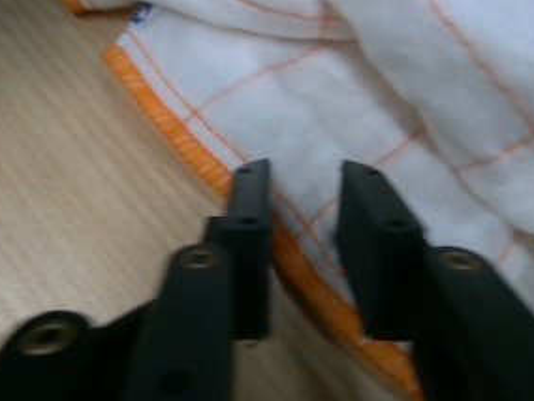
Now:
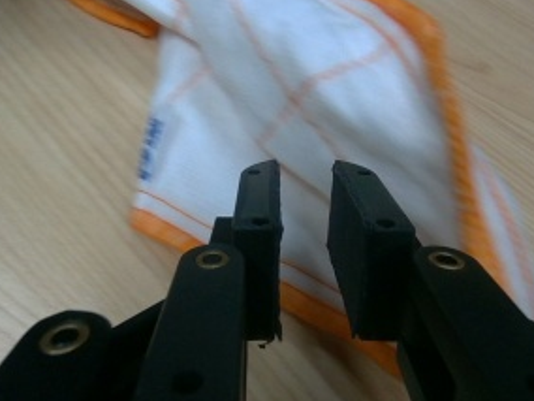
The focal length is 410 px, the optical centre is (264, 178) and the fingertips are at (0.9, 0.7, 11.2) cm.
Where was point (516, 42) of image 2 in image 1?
out of view
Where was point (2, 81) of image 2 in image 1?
[53, 90]
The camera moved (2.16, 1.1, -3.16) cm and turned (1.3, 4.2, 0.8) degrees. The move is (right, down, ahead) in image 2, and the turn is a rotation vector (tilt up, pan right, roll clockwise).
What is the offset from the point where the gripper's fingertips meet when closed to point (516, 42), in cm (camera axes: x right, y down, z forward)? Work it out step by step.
In image 1: out of view, so can't triangulate
Depth by eye: about 20.5 cm
Right of the camera = (x - centre x) * depth / focal length = (516 - 264) * 20.5 / 410 = 12.6 cm
Down from the camera = (y - centre y) * depth / focal length = (42 - 178) * 20.5 / 410 = -6.8 cm
Offset = (right, down, depth) - fingertips = (12.6, -6.8, 20.5) - (0.9, 0.7, 11.2) = (11.7, -7.5, 9.3) cm
Between the fingers? no
